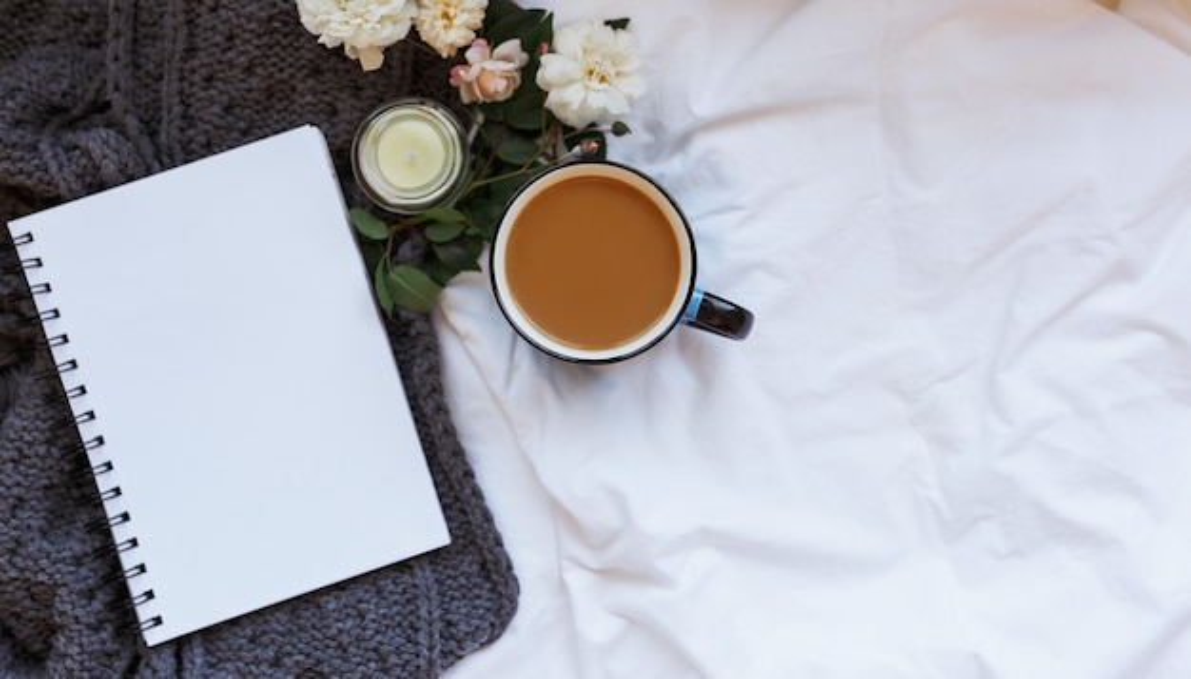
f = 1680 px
What's the depth of the pink rose located at (489,71) in this frame? Tell me briefly.
Maybe 76.3 centimetres.
need distance the spot at (545,446) to the glass candle holder located at (410,155)
Tell me briefly.
Roughly 15.0 centimetres in a straight line.
the depth at the spiral wire binding located at (88,446)? Tell me briefly.
Roughly 79.5 centimetres from the viewpoint.
Depth reading at the blank white page located at (234,383)? Tell me briefly.
79.7 centimetres from the camera.
How far apart are the coffee in mug located at (602,265) and the spiral wire binding located at (88,446) in real space, point to point? Tell me briefly.
Somewhere around 25.8 centimetres.
What's the camera's distance to the glass candle holder located at (410,155)? Tell me briefly.
Depth: 78.4 centimetres.
Can you tell how far the white rose located at (590,73) is from the camera? Tell me briefly.
75.2 centimetres from the camera.
Estimate the distance from the camera to the spot at (780,305). Answer in a sentence.
It's about 79.0 centimetres away.
